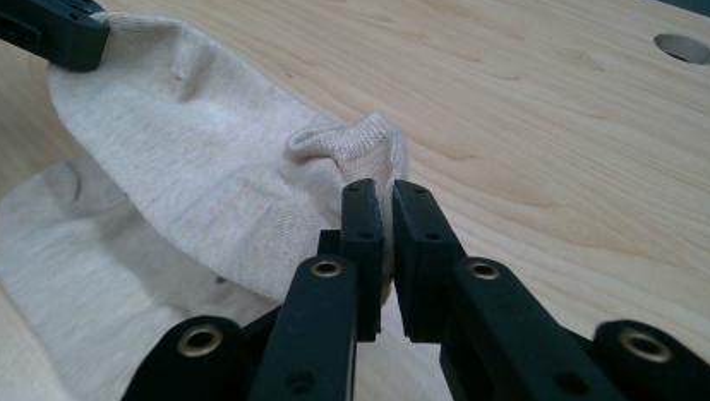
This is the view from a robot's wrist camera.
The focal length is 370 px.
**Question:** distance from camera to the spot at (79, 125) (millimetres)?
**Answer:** It's 143 mm away.

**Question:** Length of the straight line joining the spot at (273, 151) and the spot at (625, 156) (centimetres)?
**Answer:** I get 21.8 cm.

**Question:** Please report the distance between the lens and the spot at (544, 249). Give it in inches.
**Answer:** It's 7.3 in away.

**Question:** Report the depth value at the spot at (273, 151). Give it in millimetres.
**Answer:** Its depth is about 145 mm.

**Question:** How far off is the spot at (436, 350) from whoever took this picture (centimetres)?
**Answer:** Approximately 15.2 cm.

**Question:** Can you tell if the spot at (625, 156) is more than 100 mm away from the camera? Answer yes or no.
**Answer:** yes

